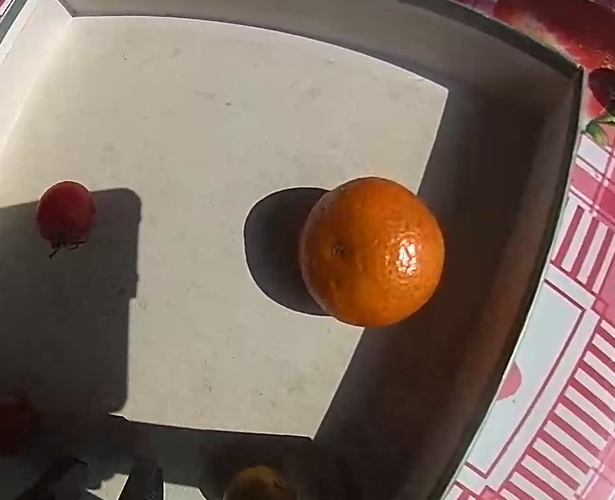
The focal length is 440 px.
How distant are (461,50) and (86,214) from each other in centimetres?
13.4

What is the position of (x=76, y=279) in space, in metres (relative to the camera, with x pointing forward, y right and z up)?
(0.146, -0.083, -0.008)

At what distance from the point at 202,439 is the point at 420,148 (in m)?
0.117

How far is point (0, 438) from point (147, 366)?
0.210 feet

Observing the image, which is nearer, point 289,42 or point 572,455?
point 572,455

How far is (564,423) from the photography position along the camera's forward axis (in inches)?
4.61

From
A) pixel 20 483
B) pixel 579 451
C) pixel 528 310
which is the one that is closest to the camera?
pixel 528 310

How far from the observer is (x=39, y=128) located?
16.4 centimetres

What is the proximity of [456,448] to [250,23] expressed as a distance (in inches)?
6.23

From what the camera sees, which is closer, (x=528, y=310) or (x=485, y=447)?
(x=528, y=310)

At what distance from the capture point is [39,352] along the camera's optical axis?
14.3 cm

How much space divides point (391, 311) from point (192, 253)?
0.228 feet

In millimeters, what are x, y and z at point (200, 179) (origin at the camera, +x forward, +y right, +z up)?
(146, -35, 25)

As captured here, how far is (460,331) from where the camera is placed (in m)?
0.125

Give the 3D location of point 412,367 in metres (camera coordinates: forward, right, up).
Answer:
(0.125, 0.031, -0.033)

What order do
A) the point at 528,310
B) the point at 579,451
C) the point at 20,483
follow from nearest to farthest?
the point at 528,310
the point at 579,451
the point at 20,483

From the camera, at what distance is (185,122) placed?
0.152m

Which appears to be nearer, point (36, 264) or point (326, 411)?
point (326, 411)

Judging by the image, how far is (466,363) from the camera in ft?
0.382

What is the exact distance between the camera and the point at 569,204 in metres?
0.131

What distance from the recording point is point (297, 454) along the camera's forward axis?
12.4 cm

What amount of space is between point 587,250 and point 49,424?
0.203m

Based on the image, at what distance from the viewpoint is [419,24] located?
125 millimetres
